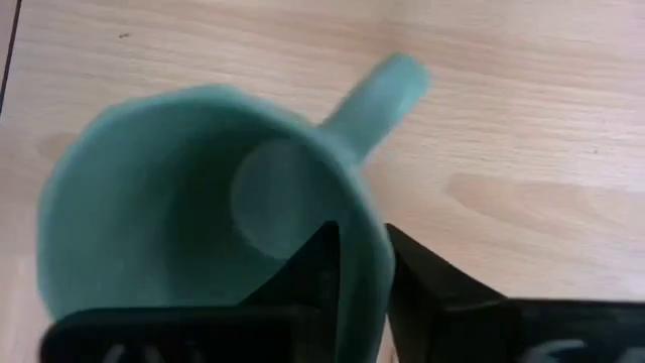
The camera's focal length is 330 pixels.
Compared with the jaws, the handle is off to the right.
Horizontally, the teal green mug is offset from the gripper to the left.
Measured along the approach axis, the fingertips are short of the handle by four inches.
